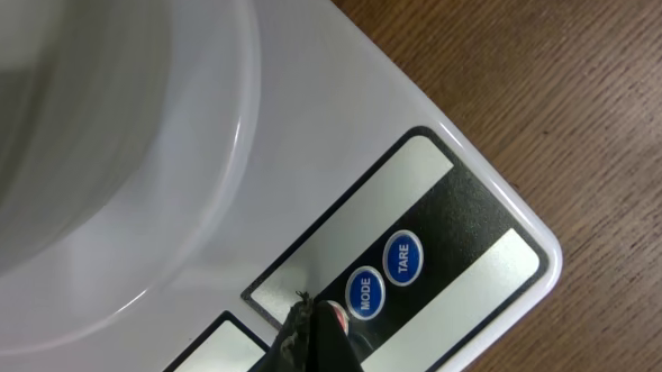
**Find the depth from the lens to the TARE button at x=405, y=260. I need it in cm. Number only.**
10.1

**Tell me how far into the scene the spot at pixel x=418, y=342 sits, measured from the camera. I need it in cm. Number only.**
10.4

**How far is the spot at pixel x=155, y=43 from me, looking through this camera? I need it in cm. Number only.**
8.2

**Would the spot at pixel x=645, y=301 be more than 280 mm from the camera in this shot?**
no

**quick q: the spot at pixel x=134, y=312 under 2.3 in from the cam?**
no

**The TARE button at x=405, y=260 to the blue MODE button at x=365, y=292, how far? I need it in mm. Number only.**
14

